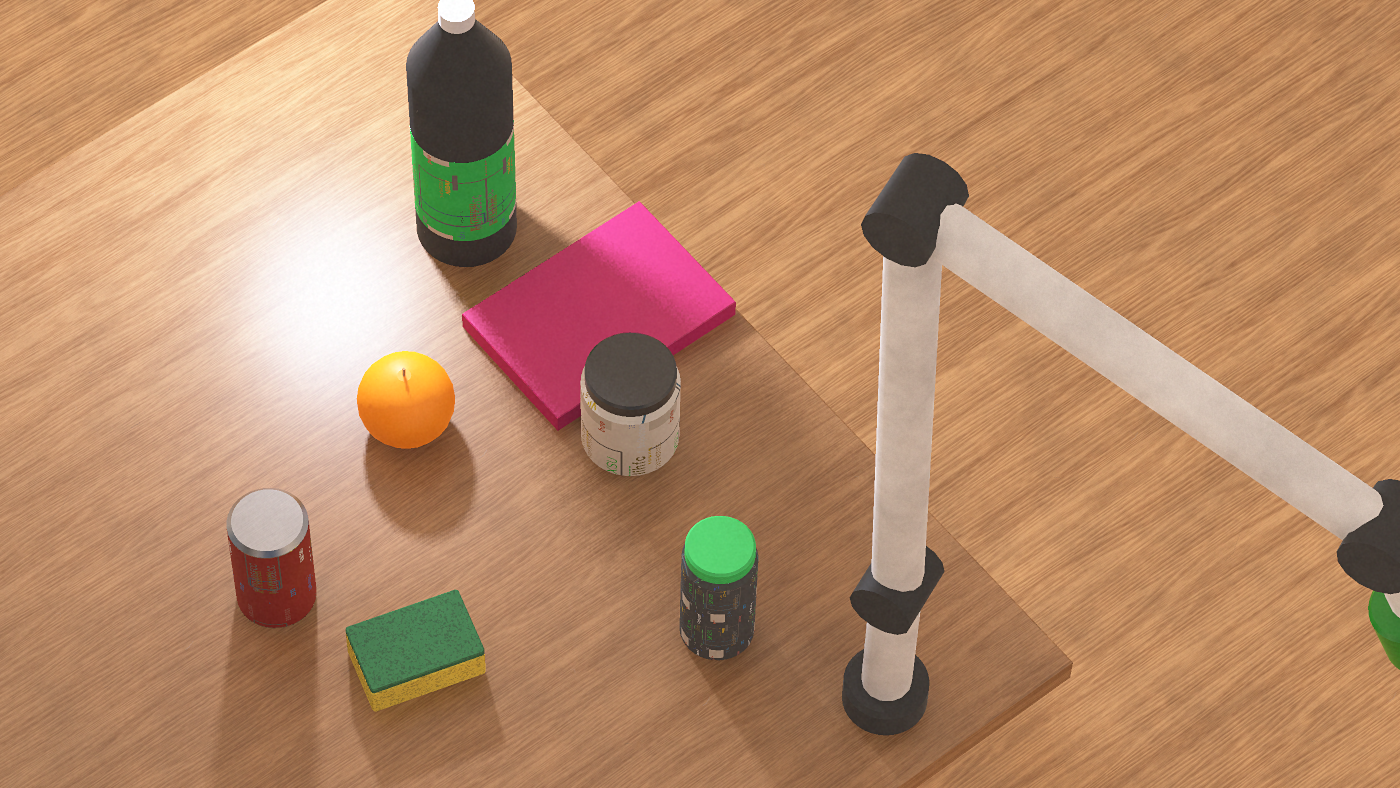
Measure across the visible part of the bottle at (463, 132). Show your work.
True size ≈ 8.6 cm
Endpoints: (410, 135), (513, 131)
Size in pixels = √((513 − 410)² + (135 − 131)²) = 103 px
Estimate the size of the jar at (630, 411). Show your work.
True size ≈ 12.4 cm
Endpoints: (630, 332), (630, 475)
Size in pixels = 475 − 332 = 143 px
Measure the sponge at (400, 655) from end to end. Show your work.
True size ≈ 10.3 cm
Endpoints: (356, 671), (475, 629)
Size in pixels = √((475 − 356)² + (671 − 629)²) = 126 px
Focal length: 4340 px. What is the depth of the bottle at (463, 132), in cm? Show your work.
Distance = focal length × true size / size in pixels = 4340 × 8.6 / 103 = 362.4 cm
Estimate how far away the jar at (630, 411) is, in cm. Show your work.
Distance = focal length × true size / size in pixels = 4340 × 12.4 / 143 = 376.3 cm
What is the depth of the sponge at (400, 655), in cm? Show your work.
Distance = focal length × true size / size in pixels = 4340 × 10.3 / 126 = 354.8 cm
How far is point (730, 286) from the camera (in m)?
4.620
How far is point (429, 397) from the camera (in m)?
3.622
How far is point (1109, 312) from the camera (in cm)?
296.2
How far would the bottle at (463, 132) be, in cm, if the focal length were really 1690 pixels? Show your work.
Distance = focal length × true size / size in pixels = 1690 × 8.6 / 103 = 141.1 cm
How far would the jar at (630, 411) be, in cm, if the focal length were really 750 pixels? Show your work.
Distance = focal length × true size / size in pixels = 750 × 12.4 / 143 = 65.0 cm
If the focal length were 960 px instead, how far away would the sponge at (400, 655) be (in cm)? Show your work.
Distance = focal length × true size / size in pixels = 960 × 10.3 / 126 = 78.5 cm
